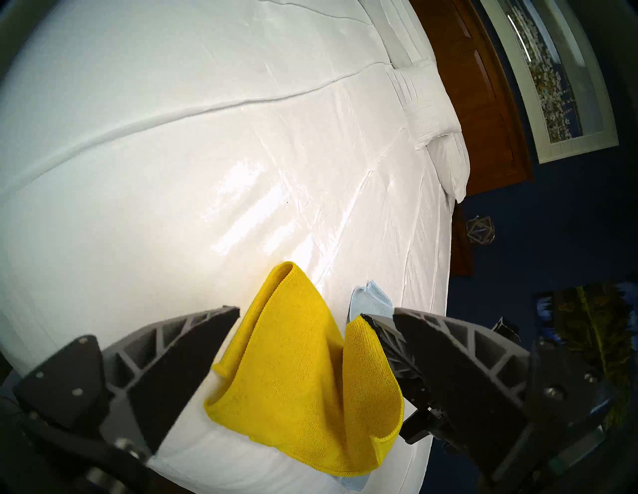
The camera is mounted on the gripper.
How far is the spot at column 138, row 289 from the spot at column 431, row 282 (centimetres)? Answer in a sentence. The segment joining the spot at column 138, row 289 and the spot at column 431, row 282 has a length of 80.6 centimetres.
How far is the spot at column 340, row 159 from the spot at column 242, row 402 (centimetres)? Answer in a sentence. The segment joining the spot at column 340, row 159 and the spot at column 242, row 402 has a length of 39.6 centimetres.
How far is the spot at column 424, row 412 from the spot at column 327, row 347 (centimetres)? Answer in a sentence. The segment joining the spot at column 424, row 412 and the spot at column 327, row 347 has a length of 10.6 centimetres.
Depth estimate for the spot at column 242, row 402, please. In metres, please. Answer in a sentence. Measured from the camera, the spot at column 242, row 402 is 0.157 metres away.
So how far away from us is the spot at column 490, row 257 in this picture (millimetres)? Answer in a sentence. The camera sees the spot at column 490, row 257 at a depth of 1794 millimetres.
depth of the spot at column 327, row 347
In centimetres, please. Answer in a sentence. From the lens, the spot at column 327, row 347 is about 23.8 centimetres away.
